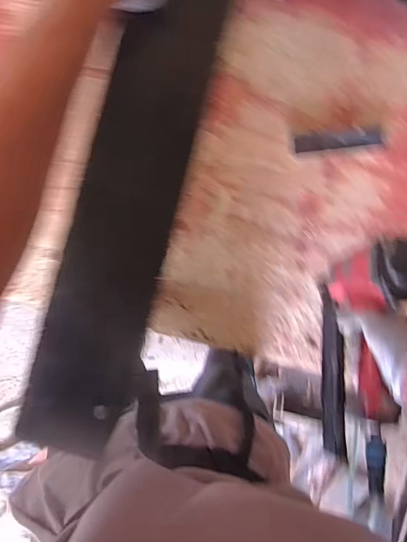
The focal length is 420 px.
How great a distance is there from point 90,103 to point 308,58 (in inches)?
27.13

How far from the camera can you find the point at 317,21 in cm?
81.6

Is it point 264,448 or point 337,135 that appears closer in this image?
point 264,448

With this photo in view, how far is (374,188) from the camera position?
0.863 meters

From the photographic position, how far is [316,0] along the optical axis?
31.46 inches

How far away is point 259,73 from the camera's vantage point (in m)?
0.808

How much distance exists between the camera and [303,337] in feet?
2.923

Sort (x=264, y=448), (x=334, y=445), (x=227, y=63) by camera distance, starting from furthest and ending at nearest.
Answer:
(x=227, y=63) → (x=334, y=445) → (x=264, y=448)

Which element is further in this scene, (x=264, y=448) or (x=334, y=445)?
(x=334, y=445)

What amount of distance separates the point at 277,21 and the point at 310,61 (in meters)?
0.100

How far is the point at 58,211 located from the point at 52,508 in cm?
37.9

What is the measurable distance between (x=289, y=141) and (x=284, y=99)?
0.087 meters

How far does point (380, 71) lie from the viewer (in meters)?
0.849

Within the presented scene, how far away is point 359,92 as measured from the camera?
0.846 m

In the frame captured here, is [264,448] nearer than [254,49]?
Yes

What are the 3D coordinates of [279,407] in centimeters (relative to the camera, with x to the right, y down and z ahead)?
(28.1, 51.2, 158.7)

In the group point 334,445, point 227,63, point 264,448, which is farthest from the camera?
point 227,63

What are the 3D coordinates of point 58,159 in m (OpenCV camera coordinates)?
(-0.102, -0.079, 0.288)

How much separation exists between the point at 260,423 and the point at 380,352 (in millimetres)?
190

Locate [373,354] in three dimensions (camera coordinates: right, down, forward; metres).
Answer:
(0.234, 0.115, 0.589)

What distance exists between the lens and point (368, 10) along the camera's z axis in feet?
2.703

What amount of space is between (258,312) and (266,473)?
1.314ft

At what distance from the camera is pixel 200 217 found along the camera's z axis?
2.717 feet
